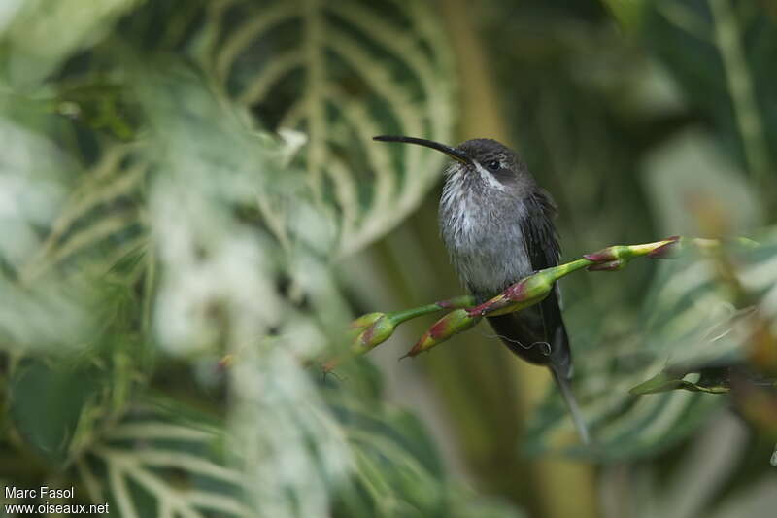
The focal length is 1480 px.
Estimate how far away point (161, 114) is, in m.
0.474
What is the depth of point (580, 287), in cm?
67.3
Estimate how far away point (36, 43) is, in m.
0.444
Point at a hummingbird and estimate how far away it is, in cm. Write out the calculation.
Pixel: (504, 249)
Edges: (460, 144), (586, 441)
Size in pixels = √((586 − 460)² + (441 − 144)²) = 323 px
Actual size ≈ 10.0 cm
Depth = focal length × actual size ÷ size in pixels = 1480 × 10.0 ÷ 323 = 45.8 cm
